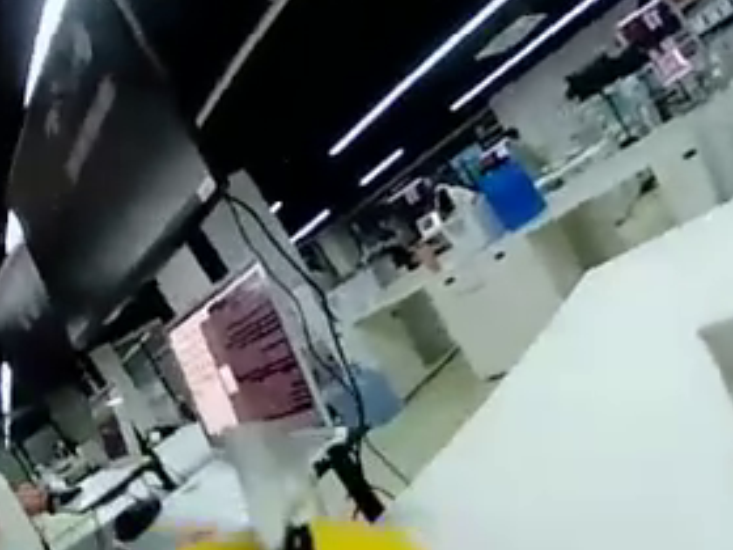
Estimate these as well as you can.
For the log: distance between point <493, 64> and point <333, 252>? Use feet. Tell me briefly.
Somewhere around 9.1 ft.
For the log: distance between point <176, 326> and point <430, 399>? Use feet. Tell me briefly.
Somewhere around 9.5 ft.
For the log: distance between point <640, 155> and point <19, 6>? Use feet. Tell me briefly.
Somewhere around 9.7 ft.
Depth reading at point <430, 399>? Use feet. Tell me briefly.
Somewhere near 11.7 ft.
